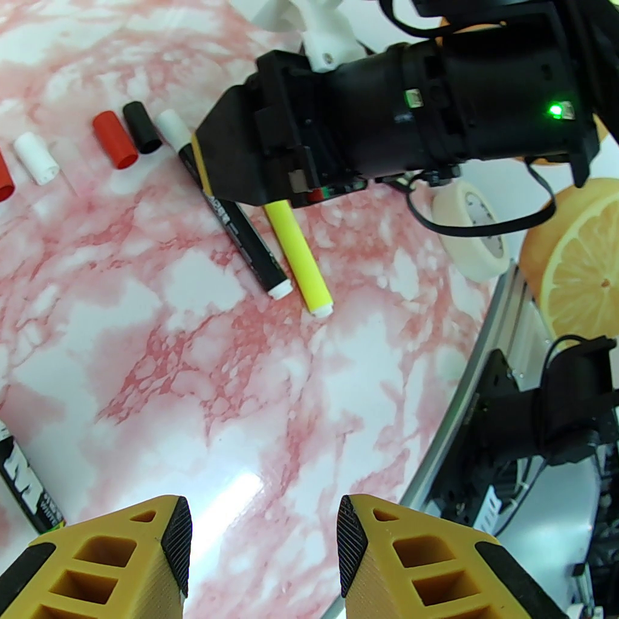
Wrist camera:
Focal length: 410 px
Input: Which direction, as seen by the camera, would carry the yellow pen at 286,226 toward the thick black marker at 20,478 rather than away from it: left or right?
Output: left
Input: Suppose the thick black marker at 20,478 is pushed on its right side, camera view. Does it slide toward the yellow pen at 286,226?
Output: no
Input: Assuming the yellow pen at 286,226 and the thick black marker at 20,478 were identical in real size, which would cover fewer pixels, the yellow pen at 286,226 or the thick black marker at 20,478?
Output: the yellow pen
